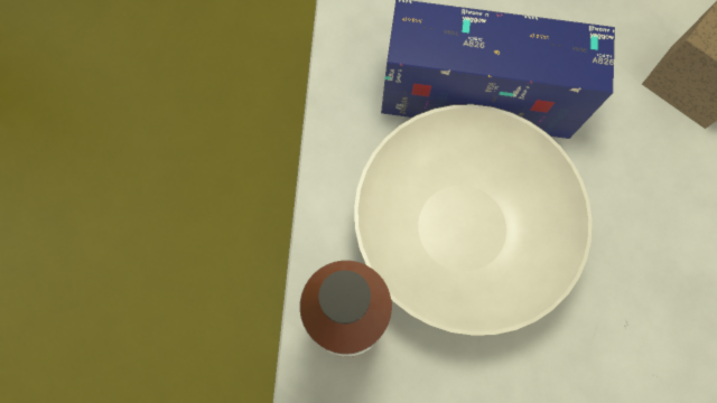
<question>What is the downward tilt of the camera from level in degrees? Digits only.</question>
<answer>74</answer>
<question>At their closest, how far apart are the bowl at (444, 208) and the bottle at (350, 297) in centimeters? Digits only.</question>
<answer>0.4</answer>
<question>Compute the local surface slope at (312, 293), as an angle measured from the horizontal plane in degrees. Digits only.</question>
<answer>64</answer>
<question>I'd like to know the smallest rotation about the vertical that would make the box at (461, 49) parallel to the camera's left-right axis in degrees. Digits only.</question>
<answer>8</answer>
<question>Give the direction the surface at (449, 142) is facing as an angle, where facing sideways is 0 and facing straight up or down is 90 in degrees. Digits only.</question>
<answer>47</answer>
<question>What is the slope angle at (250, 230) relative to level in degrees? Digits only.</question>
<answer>0</answer>
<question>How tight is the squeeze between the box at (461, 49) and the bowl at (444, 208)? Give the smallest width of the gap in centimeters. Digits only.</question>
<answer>0.4</answer>
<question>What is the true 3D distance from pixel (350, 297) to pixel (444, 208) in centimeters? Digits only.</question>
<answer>22.5</answer>
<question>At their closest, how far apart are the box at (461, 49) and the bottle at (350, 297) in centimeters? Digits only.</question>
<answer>16.8</answer>
